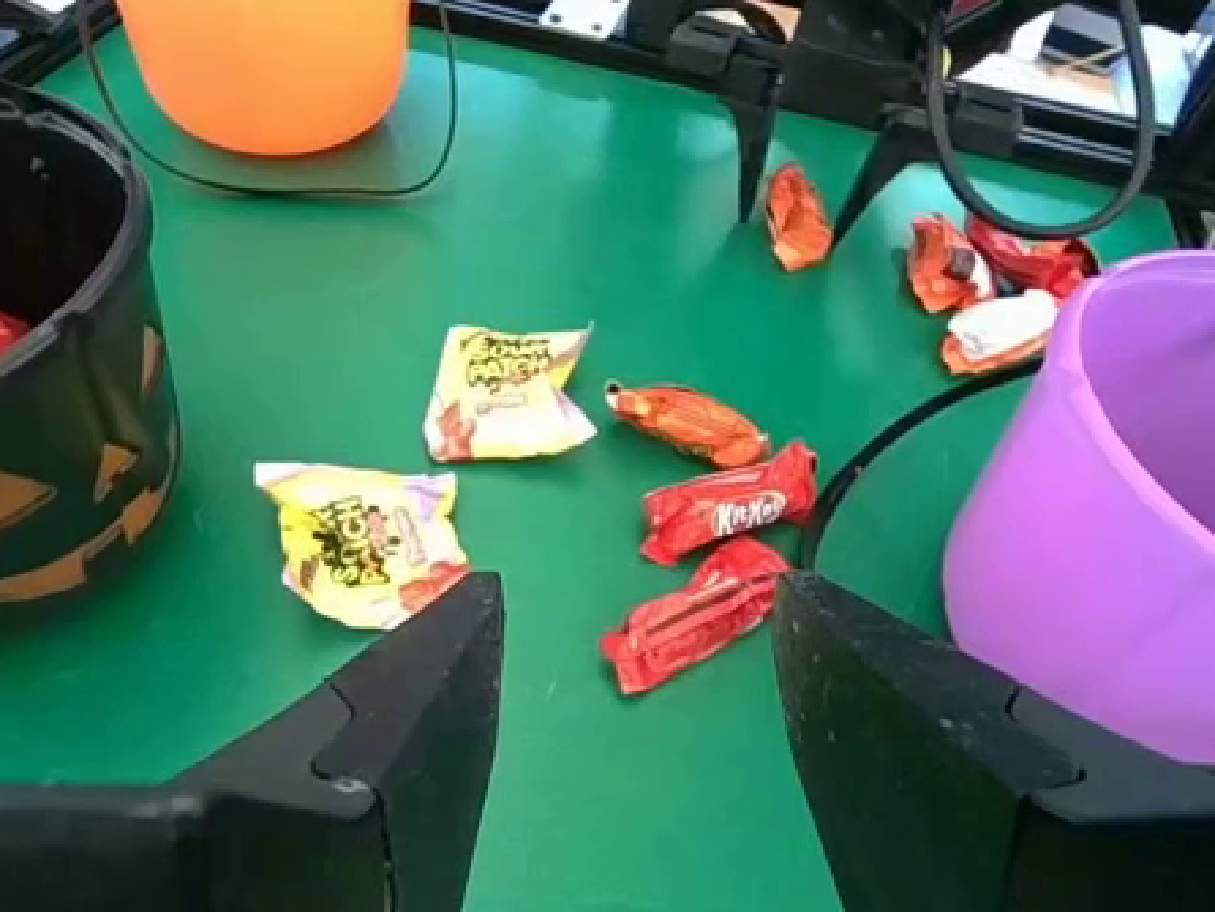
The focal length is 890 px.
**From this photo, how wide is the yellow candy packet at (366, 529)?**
Something like 6.7 cm.

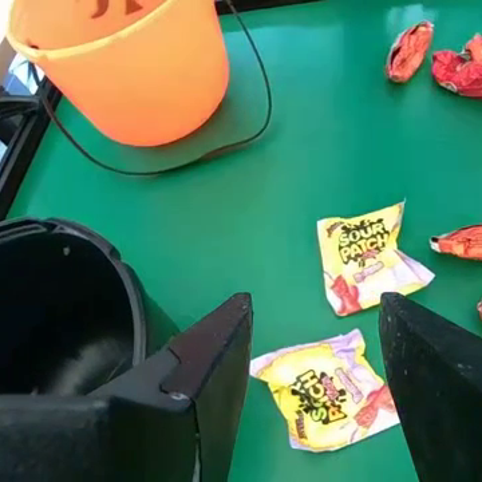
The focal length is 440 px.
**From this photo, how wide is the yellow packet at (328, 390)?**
Something like 6.4 cm.

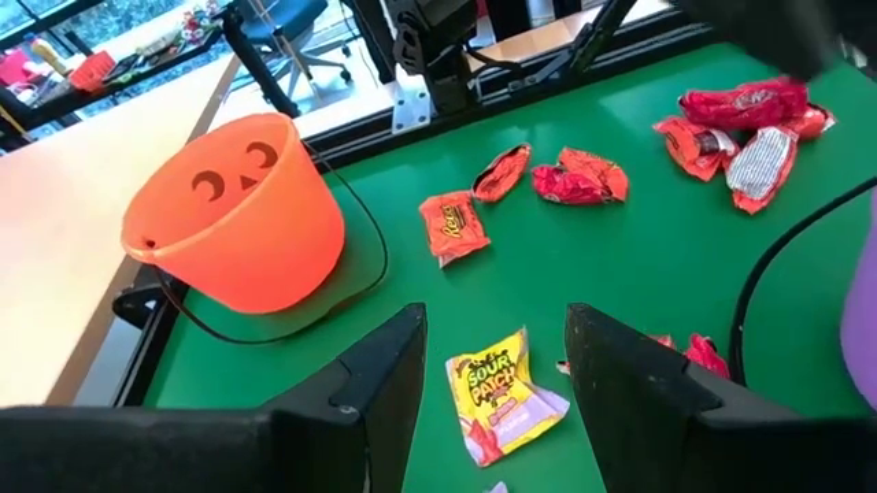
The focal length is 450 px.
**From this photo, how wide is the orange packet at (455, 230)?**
Something like 4.7 cm.

